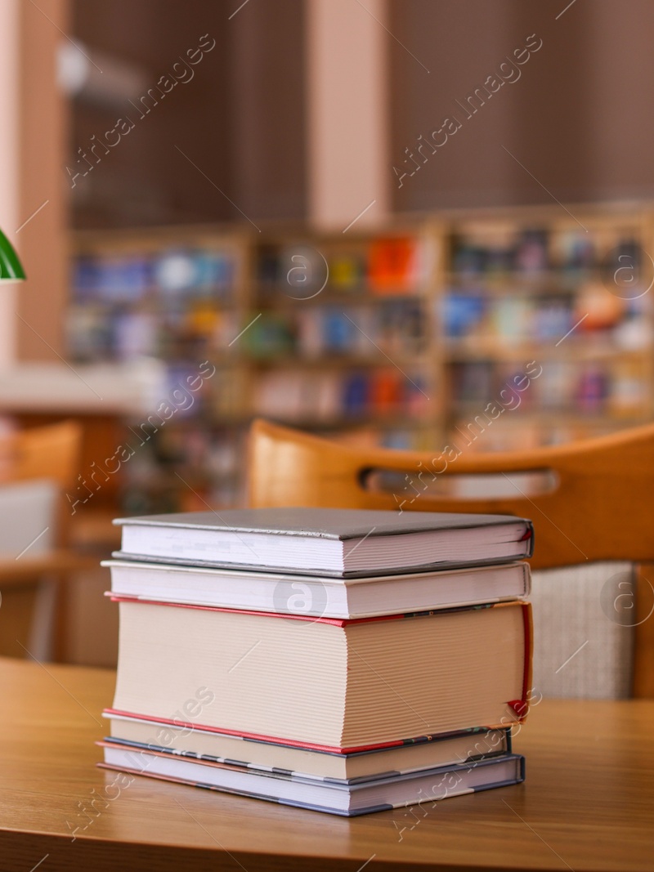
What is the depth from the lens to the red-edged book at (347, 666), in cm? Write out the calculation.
Edges: (116, 674), (529, 677)
Actual size across the line of sight ≈ 21.0 cm
Size in pixels = √((529 − 116)² + (677 − 674)²) = 413 px
Focal length ≈ 3070 px
Distance = focal length × actual size / size in pixels = 3070 × 21.0 / 413 = 156.1 cm
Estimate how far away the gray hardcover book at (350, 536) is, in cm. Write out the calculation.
Edges: (122, 534), (531, 550)
Actual size across the line of sight ≈ 21.0 cm
Size in pixels = √((531 − 122)² + (550 − 534)²) = 409 px
Distance = focal length × actual size / size in pixels = 3070 × 21.0 / 409 = 157.6 cm
